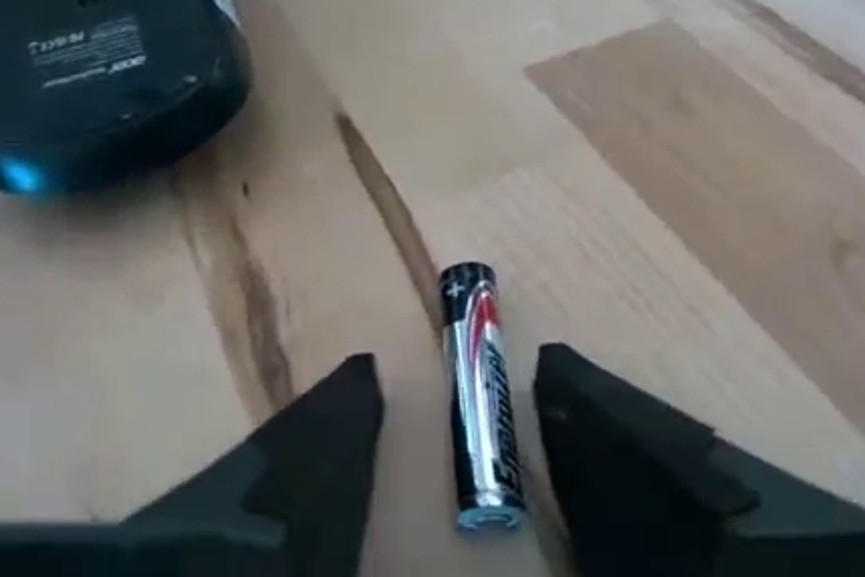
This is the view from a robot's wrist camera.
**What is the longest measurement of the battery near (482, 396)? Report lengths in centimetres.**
Around 4.2 cm long.

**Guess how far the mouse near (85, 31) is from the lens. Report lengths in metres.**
0.134 m from the camera.

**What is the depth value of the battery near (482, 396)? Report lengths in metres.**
About 0.097 m from the camera.

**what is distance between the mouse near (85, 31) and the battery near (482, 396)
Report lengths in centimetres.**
I get 10.9 cm.

